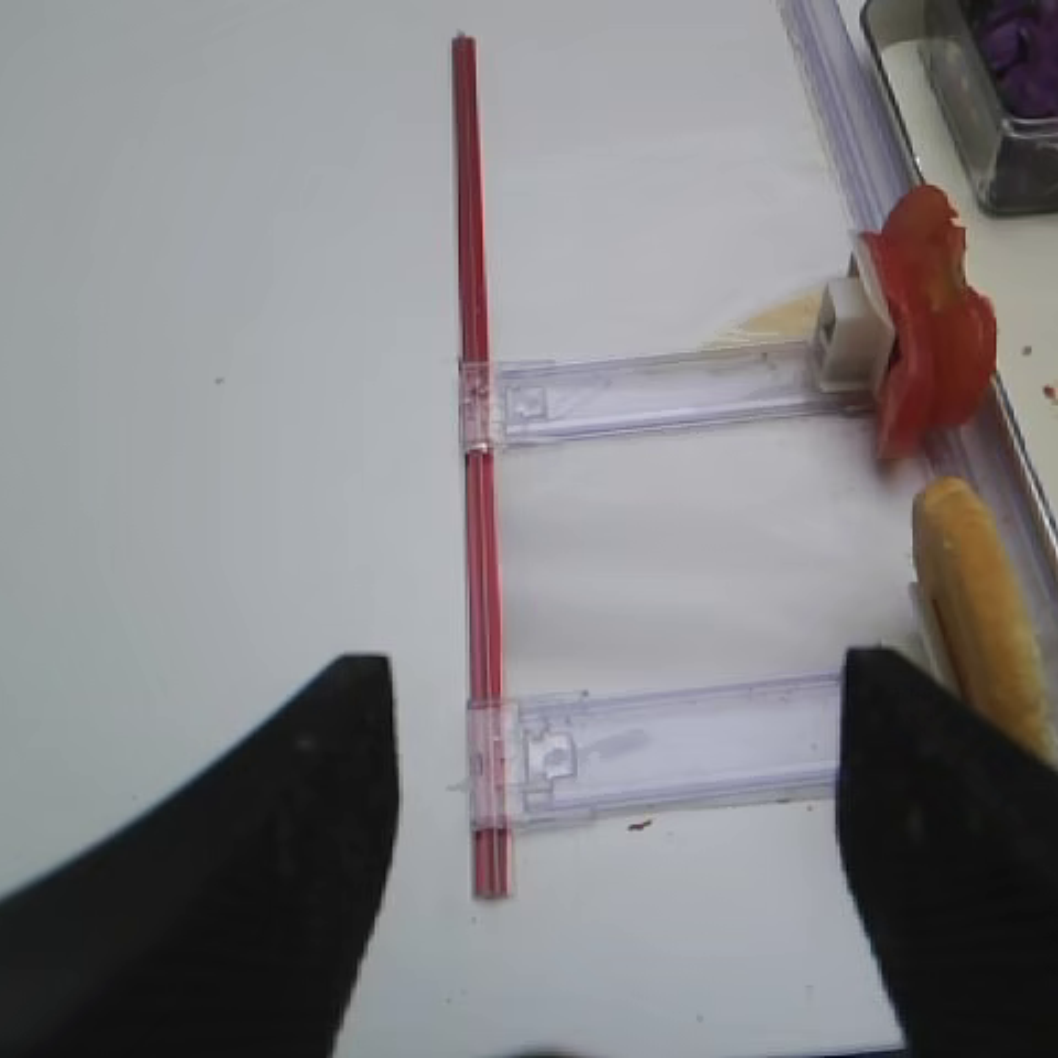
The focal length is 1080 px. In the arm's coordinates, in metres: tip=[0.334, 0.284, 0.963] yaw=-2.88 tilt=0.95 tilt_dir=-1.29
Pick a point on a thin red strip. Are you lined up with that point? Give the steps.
Thin red strip: at (483, 556)
Going straight down, the gripper lands at: (638, 997)
Error right in the image ~ -0.050 m
Error up in the image ~ 0.139 m
Image right, in the arm's axes = (cos(yaw), sin(yaw)) = (cos(-2.88), sin(-2.88)) = (-0.966, -0.259)
Image up, in the arm's axes = (-sin(yaw), cos(yaw)) = (0.259, -0.966)
Move = error right * image right + error up * image up = -0.050 * (-0.966, -0.259) + 0.139 * (0.259, -0.966) = (0.084, -0.121) m
Target = tip + move = (0.334, 0.284) + (0.084, -0.121) = (0.418, 0.163) m
Length of the move = sqrt(0.084**2 + (-0.121)**2) = 0.147 m
Lined up (within 0.02 m)? 0.147 >= 0.02, so no
